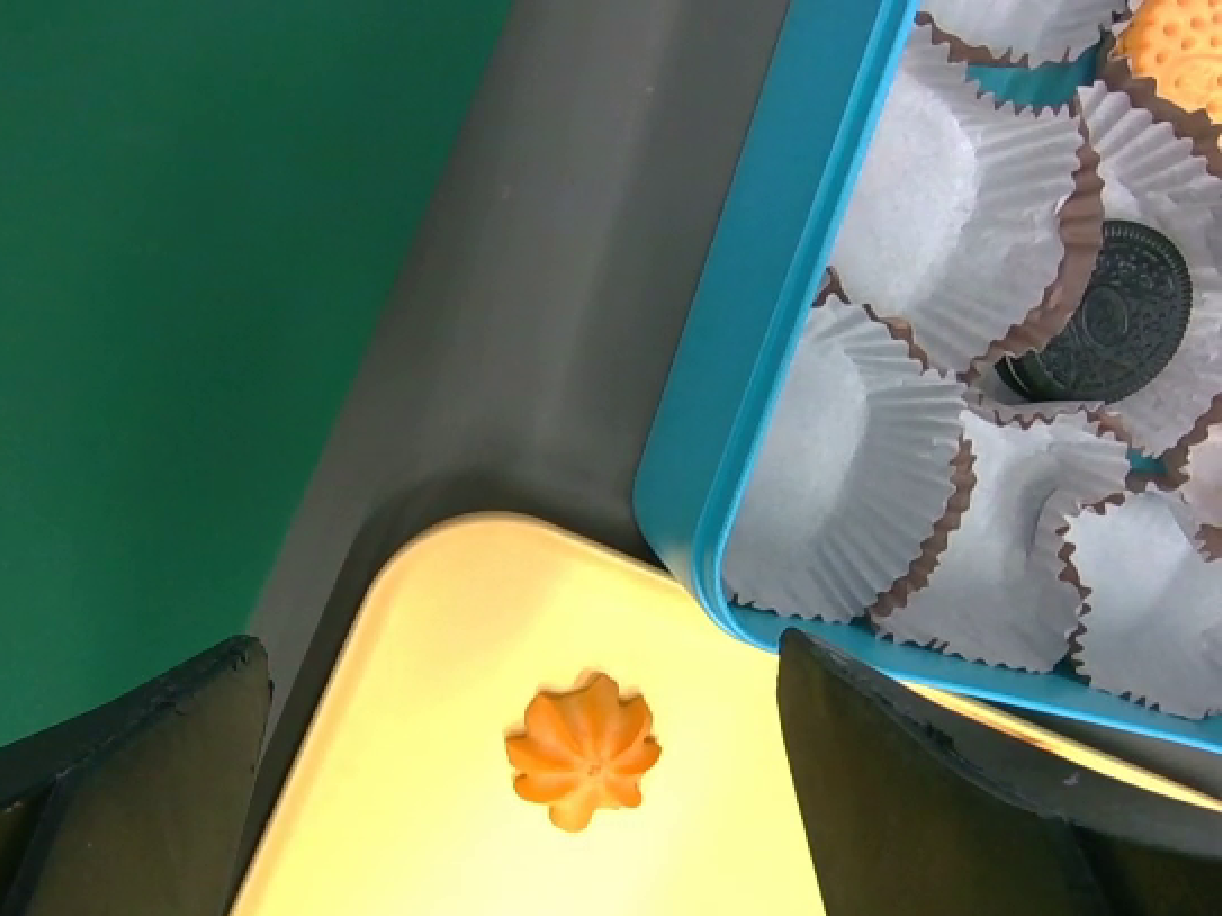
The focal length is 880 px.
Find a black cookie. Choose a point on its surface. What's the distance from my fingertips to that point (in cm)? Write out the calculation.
Where the fingertips would meet: pixel (518, 655), depth ≈ 14.9 cm
Black cookie: pixel (1124, 331), depth ≈ 21.2 cm
Forward = object depth - fingertip depth = 21.2 - 14.9 = 6.3 cm
Right of the fingertips ≈ 14.8 cm
Down from the fingertips ≈ -7.0 cm
Total distance = √(forward² + right² + down²) = √(6.3² + 14.8² + (-7.0)²) = 17.5 cm
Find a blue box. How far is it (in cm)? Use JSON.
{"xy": [833, 61], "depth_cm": 16.7}
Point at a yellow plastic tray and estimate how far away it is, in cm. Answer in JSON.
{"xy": [403, 865], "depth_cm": 25.4}
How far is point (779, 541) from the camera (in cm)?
23.2
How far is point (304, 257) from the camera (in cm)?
18.6
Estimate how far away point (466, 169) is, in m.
0.20
